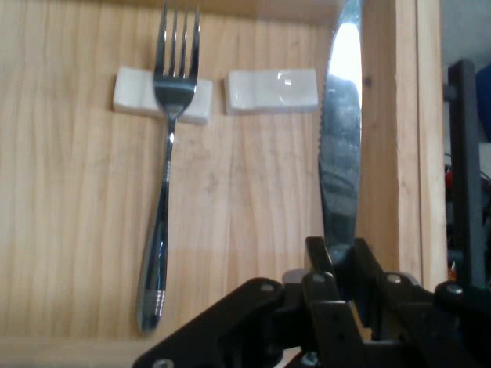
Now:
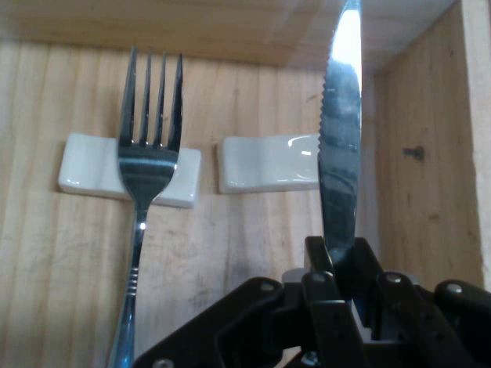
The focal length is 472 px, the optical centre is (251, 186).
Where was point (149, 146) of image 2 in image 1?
[176, 78]
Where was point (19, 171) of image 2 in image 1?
[82, 96]
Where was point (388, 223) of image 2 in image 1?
hidden
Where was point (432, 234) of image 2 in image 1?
[374, 138]
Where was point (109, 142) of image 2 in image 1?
[147, 74]
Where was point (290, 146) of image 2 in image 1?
[278, 79]
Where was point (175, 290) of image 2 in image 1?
[195, 181]
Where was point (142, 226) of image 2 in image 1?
[171, 136]
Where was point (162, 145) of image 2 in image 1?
[184, 77]
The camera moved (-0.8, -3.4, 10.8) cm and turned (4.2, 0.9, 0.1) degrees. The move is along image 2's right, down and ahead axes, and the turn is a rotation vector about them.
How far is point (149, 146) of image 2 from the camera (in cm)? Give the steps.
Match in image 1: (176, 78)
Lens distortion: small
Corrected for the turn = (176, 78) rotated by (-4.2, -0.9, -0.1) degrees = (169, 114)
Shift in y = 114 − 146 = -32 px
Pixels from centre = 114 − 186 = -72 px
Depth = (focal length × move down − pixels from centre × move ahead) / shift = (472 × (-3.4) − (-72) × 10.8) / (-32) = (-1604.8 − (-777.6)) / (-32) = -827.2 / (-32) = 25.9 cm
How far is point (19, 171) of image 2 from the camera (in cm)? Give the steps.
Match in image 1: (82, 96)
Lens distortion: small
Corrected for the turn = (82, 96) rotated by (-4.2, -0.9, -0.1) degrees = (75, 131)
Shift in x = 75 − 19 = 56 px
Pixels from centre = 75 − 251 = -176 px
Depth = (focal length × move right − pixels from centre × move ahead) / shift = (472 × (-0.8) − (-176) × 10.8) / 56 = (-377.6 − (-1900.8)) / 56 = 1523.2 / 56 = 27.2 cm
